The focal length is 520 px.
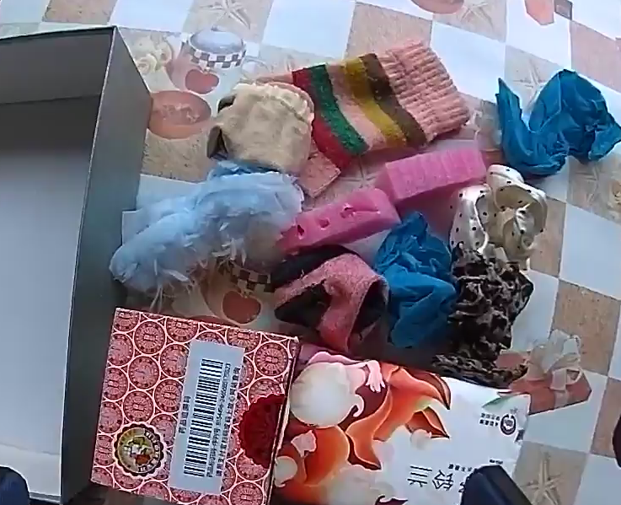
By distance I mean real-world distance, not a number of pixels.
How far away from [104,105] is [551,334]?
1.128ft

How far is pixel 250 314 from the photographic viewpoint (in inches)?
13.86

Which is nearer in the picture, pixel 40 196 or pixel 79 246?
pixel 79 246

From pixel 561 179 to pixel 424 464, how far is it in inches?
9.90

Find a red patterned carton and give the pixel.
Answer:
(190, 416)

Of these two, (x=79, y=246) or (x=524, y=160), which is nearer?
(x=79, y=246)

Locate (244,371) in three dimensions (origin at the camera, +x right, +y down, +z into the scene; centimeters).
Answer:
(-2.6, 4.7, 20.0)

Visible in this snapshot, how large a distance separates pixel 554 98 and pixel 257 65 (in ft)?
0.754

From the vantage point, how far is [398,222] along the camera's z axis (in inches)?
12.97

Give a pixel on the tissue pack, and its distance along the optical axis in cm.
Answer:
(401, 441), 27.9 cm

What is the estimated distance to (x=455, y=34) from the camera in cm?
39.9

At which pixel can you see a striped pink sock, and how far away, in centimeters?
(376, 104), 36.9 centimeters

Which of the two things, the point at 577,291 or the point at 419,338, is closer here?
the point at 419,338

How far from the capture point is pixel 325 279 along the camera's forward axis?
30.8cm

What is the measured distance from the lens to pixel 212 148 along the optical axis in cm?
31.9

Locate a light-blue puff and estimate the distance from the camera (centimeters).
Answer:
(207,230), 30.9 centimeters

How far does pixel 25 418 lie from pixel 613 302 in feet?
1.527

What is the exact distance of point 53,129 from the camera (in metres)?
0.362

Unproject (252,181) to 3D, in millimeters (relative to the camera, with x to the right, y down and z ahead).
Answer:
(-33, -42, 300)

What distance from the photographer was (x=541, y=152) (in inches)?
14.00

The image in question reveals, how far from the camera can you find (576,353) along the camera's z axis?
0.360 m

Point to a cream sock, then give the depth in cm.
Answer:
[266,125], 32.1 cm
